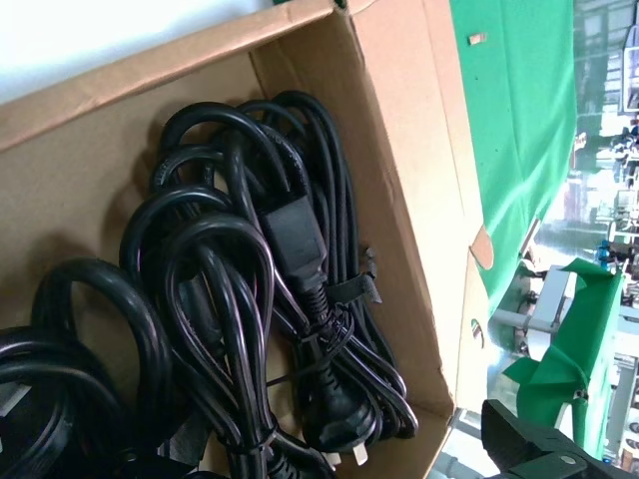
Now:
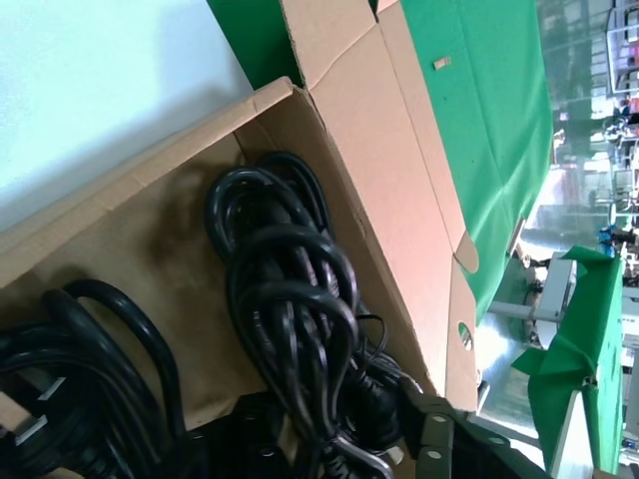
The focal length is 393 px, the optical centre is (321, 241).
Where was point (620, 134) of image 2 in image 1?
[627, 153]
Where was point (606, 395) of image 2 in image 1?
[594, 410]
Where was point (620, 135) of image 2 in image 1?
[627, 154]
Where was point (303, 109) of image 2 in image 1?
[341, 37]
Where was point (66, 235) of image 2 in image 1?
[33, 121]
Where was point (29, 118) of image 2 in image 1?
out of view
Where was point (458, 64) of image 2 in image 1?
[493, 44]
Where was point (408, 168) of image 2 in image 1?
[434, 145]
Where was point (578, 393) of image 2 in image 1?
[568, 406]
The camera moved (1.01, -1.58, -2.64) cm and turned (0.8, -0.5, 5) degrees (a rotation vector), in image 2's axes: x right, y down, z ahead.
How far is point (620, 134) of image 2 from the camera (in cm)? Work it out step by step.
In image 1: (627, 153)
Lens distortion: small
Without the rotation = (627, 153) rotated by (-0.8, 0.5, -5) degrees = (623, 132)
Disparity in x = 623 - 620 = 3 px, too small to triangulate
Estimated depth ≈ 539.4 cm
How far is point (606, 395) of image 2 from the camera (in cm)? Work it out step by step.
In image 1: (594, 410)
Lens distortion: small
Without the rotation = (594, 410) rotated by (-0.8, 0.5, -5) degrees = (615, 393)
Disparity in x = 615 - 606 = 9 px, too small to triangulate
Estimated depth ≈ 143.1 cm
